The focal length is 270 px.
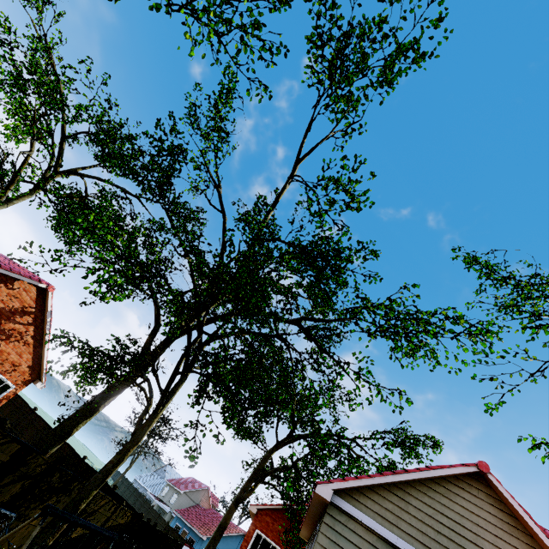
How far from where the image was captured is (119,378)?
11.6m

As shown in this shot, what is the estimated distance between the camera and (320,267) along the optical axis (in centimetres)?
1886

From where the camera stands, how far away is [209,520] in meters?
39.8

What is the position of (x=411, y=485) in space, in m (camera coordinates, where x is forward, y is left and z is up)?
(8.88, -4.43, -6.81)

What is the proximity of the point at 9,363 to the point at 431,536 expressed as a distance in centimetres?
2029

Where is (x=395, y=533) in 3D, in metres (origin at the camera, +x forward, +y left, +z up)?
(8.00, -3.51, -7.56)

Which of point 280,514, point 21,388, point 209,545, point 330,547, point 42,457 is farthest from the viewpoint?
point 280,514

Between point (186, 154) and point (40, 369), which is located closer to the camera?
point (186, 154)

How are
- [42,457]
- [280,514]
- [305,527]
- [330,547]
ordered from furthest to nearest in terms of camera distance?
[280,514] > [305,527] > [42,457] > [330,547]

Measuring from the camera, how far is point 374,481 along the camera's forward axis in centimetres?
873

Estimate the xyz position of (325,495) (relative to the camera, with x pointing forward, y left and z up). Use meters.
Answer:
(8.47, -1.57, -6.81)

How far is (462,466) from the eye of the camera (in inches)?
356

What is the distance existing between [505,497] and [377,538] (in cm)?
423

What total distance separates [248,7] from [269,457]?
24604 millimetres

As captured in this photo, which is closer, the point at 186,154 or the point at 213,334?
the point at 213,334

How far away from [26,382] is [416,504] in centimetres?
2023

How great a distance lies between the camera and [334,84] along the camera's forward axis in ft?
43.7

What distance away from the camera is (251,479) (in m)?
19.8

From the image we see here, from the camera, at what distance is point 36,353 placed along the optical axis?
1590 centimetres

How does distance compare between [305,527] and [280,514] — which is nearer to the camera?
[305,527]

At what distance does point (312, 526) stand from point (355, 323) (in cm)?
867

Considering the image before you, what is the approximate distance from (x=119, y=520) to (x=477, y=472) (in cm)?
1633

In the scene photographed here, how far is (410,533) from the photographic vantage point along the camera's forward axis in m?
7.99
